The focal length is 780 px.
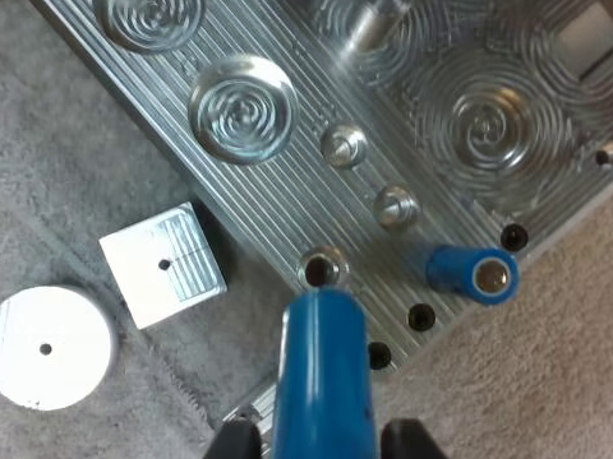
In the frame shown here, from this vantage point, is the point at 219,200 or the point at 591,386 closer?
the point at 219,200

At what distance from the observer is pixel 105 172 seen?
1.101ft

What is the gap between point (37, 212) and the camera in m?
0.332

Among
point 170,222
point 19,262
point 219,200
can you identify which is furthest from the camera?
point 19,262

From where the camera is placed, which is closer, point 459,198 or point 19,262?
point 459,198

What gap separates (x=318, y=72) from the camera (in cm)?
28.8

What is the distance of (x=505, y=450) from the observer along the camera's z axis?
35.4 cm

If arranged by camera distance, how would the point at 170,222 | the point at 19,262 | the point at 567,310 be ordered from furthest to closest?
the point at 567,310 → the point at 19,262 → the point at 170,222

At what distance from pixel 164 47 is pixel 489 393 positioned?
0.206 m

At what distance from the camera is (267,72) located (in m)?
0.287

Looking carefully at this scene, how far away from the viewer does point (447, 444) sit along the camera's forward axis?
352 millimetres

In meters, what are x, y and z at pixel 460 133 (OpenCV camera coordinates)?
(0.057, -0.036, 0.293)

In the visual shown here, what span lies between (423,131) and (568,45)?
64 mm

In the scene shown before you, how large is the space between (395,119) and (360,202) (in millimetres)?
33

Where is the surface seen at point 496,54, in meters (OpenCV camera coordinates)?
(0.070, -0.065, 0.295)

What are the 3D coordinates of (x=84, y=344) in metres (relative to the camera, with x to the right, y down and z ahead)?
(-0.088, 0.046, 0.307)

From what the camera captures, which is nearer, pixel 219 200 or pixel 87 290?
pixel 219 200

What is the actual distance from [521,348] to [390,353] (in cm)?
9.4

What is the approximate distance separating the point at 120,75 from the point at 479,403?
210mm

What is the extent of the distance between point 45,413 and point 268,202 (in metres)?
0.142

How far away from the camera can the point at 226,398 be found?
340 mm

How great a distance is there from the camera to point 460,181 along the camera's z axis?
11.53 inches

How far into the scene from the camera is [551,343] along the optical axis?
0.356m
